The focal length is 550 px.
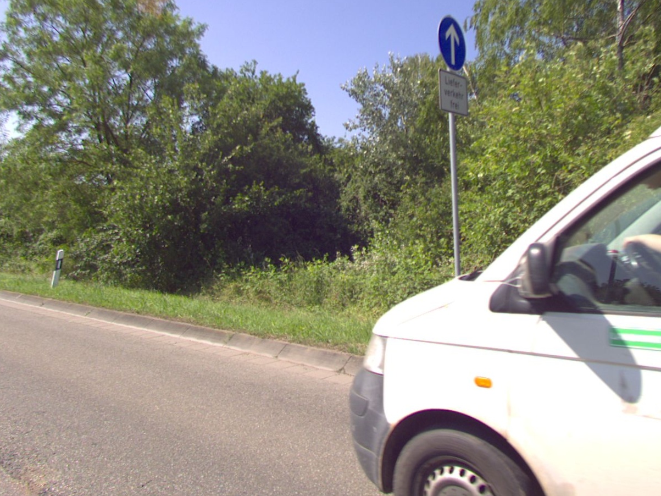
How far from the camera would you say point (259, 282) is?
12.1 meters

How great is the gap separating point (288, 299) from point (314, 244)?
29.5 ft

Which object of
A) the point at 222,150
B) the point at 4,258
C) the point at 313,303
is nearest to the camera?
the point at 313,303

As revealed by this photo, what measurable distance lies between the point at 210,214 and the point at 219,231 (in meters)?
1.48

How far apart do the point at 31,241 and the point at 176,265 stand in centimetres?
1417

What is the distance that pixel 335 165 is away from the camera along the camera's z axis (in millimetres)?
21566

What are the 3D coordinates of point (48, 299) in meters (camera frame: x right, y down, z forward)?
(-5.86, 1.04, 11.44)

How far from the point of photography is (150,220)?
14620 millimetres

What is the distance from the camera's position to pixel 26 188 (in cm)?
1821

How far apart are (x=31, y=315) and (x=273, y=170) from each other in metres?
10.8

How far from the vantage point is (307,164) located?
20.5 meters

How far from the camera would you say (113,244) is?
48.7 feet

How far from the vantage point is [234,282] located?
13050mm

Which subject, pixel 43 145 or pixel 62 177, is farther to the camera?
pixel 62 177

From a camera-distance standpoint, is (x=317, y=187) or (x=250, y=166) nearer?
(x=250, y=166)

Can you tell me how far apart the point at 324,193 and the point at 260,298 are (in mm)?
9547

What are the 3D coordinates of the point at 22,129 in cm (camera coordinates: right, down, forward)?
(-1028, -384, 1817)

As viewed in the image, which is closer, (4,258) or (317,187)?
(317,187)

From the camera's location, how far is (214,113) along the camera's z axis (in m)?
15.1

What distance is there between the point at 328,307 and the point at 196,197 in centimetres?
567

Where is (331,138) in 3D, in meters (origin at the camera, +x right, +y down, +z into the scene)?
(-0.02, -4.99, 25.55)

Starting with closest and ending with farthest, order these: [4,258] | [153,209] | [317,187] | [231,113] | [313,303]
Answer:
[313,303]
[153,209]
[231,113]
[317,187]
[4,258]

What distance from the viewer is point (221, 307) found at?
10.5m
